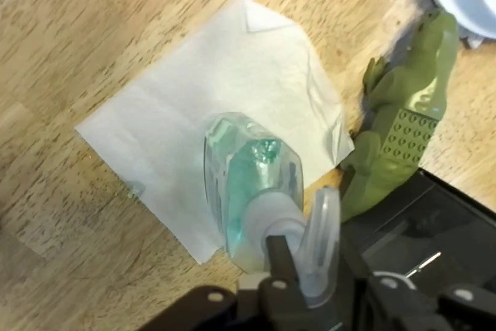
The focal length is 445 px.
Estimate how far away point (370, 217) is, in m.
0.337
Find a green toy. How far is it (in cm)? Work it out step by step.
Location: (402, 125)
Endpoints: (374, 205), (423, 19)
Size in pixels = sqrt((423 - 374)**2 + (205 - 19)**2) = 192 px
Physical size ~ 12.9 cm
Depth = focal length * physical size / size in pixels = 445 * 12.9 / 192 = 29.9 cm
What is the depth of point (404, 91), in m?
0.290
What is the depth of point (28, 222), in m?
0.331
